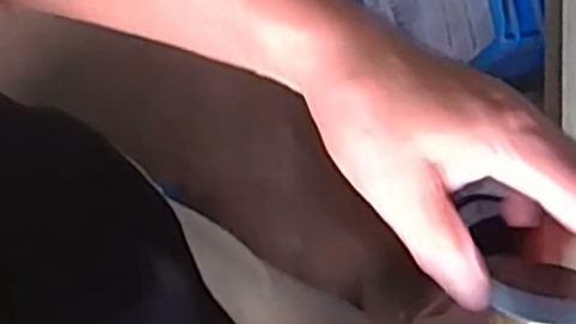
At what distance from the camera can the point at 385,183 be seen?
292 millimetres

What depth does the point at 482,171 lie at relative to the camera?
0.29m

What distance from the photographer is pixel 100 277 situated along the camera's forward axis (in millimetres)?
358

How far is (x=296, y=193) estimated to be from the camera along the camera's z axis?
3.577ft

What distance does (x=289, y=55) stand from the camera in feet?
0.96

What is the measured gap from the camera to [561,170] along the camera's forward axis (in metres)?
0.28

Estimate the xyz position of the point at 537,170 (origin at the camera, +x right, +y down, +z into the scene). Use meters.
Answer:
(0.094, 0.003, 0.284)

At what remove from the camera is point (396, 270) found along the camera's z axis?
1.01 meters

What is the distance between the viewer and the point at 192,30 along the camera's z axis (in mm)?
324

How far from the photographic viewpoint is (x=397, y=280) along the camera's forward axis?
1012 mm
